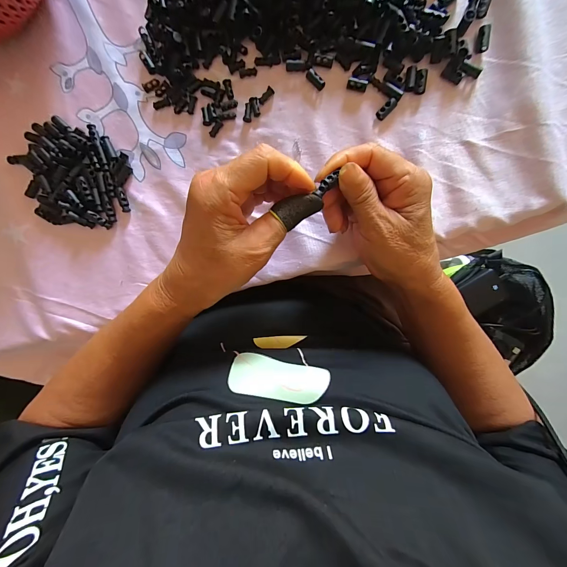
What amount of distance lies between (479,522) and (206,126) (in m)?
0.366

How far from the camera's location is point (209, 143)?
28.6 centimetres

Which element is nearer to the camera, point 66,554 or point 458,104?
point 66,554

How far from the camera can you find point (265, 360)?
0.789ft

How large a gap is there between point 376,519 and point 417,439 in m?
0.062

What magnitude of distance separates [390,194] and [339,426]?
170 millimetres

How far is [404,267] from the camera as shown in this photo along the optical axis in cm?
22.4

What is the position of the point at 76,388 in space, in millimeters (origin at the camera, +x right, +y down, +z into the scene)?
(-175, 89, 240)

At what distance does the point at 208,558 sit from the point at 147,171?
315 mm

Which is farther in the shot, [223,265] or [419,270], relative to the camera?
[419,270]

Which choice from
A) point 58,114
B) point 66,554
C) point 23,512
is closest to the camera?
point 66,554

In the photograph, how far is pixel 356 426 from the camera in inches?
7.52

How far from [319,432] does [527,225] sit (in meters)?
0.296

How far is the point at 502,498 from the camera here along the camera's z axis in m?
0.169

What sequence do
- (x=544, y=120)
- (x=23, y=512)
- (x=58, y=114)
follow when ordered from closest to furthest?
(x=23, y=512), (x=544, y=120), (x=58, y=114)

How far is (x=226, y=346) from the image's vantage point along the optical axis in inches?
10.40

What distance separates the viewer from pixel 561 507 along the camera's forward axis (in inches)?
6.60

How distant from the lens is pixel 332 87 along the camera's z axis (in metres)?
0.268

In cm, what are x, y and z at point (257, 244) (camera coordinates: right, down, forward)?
(-1.8, -2.7, 19.5)

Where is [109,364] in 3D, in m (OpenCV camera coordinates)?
(-0.147, 0.069, 0.239)

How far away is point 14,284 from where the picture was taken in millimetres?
325

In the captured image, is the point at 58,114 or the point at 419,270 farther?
the point at 58,114

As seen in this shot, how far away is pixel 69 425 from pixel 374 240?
297mm
